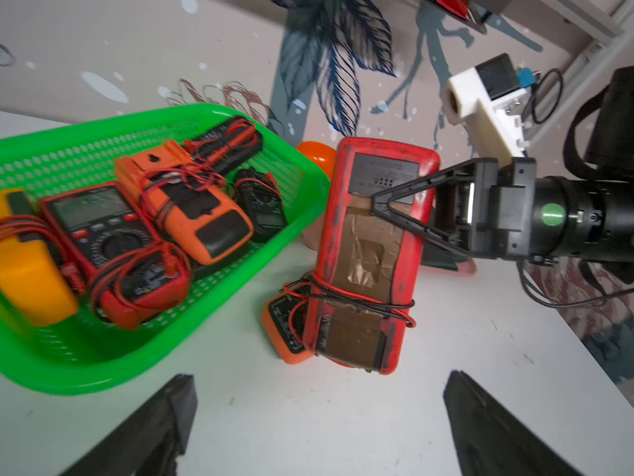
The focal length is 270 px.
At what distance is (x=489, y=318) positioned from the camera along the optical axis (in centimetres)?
48.5

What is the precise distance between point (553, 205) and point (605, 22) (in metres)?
0.638

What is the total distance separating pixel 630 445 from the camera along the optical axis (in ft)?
1.347

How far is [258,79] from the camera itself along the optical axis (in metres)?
0.512

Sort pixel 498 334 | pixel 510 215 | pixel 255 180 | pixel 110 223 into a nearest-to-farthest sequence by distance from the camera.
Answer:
pixel 510 215 < pixel 110 223 < pixel 255 180 < pixel 498 334

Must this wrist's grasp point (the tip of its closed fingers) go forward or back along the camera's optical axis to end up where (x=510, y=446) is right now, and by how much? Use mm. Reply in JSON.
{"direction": "back", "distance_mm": 31}

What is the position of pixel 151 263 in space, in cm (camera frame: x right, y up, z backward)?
(-16.6, -2.4, -27.2)

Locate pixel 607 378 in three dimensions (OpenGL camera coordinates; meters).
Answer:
(0.536, -0.241, -0.488)

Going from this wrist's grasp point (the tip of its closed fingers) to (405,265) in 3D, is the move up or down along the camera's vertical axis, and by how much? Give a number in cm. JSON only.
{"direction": "up", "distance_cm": 2.7}

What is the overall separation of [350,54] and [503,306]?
0.553 m

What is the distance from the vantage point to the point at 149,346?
201 mm

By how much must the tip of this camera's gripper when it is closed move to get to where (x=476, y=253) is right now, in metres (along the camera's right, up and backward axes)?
(0.108, 0.039, -0.086)

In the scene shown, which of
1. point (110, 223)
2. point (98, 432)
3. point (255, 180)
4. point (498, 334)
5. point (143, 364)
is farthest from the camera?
point (498, 334)

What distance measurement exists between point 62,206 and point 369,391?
1.309 ft

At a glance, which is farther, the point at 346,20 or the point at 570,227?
the point at 346,20

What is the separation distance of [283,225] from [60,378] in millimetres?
281

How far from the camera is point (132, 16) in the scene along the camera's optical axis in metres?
0.410

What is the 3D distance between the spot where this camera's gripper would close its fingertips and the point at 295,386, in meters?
0.236

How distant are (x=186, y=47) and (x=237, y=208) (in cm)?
32.4

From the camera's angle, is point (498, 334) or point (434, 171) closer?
point (434, 171)

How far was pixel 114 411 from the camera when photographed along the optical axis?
0.796 feet

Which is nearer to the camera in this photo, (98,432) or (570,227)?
(570,227)

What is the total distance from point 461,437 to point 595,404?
57.7 cm

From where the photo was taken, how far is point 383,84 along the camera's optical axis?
576mm

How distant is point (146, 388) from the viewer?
0.261m

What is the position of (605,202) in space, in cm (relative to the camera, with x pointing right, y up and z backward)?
(19.5, 2.3, -17.7)

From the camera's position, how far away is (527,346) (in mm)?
473
